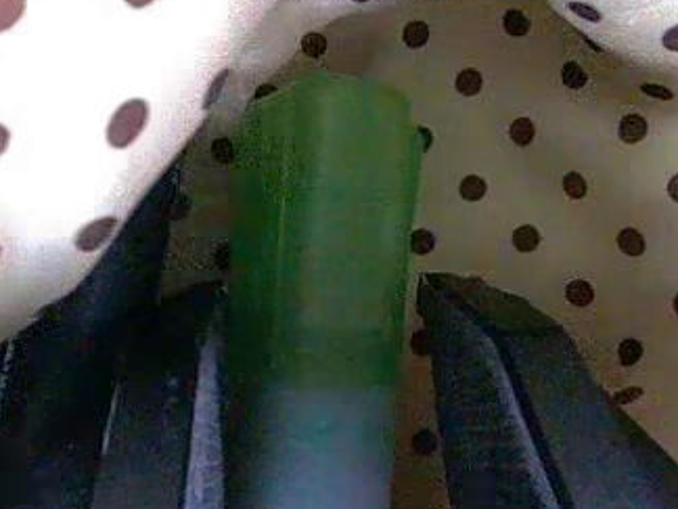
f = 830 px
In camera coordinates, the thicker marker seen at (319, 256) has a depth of 92 mm.
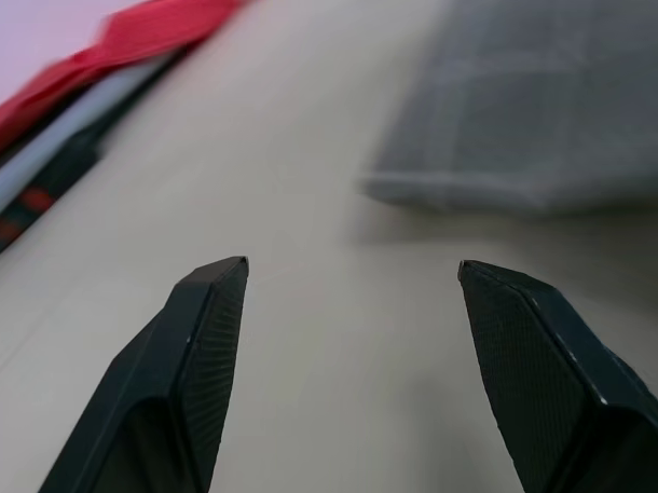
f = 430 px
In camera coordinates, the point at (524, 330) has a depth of 72 mm.
